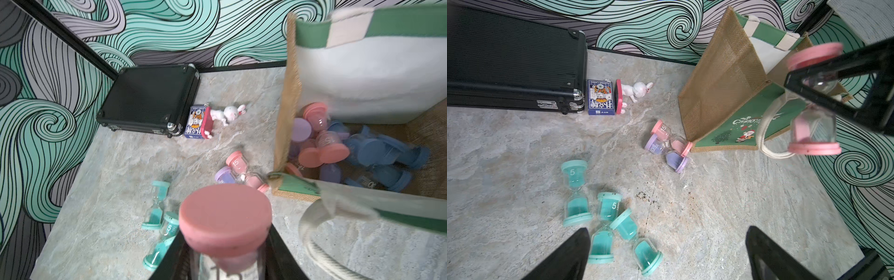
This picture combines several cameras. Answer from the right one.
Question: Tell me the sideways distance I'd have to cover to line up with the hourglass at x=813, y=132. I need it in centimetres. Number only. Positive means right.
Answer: 15.5

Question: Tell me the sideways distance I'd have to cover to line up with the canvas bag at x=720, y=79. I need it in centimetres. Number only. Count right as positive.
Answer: 11.0

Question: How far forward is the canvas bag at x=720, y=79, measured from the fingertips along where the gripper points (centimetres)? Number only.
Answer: 28.0

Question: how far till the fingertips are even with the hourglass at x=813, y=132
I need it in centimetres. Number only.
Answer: 9.0

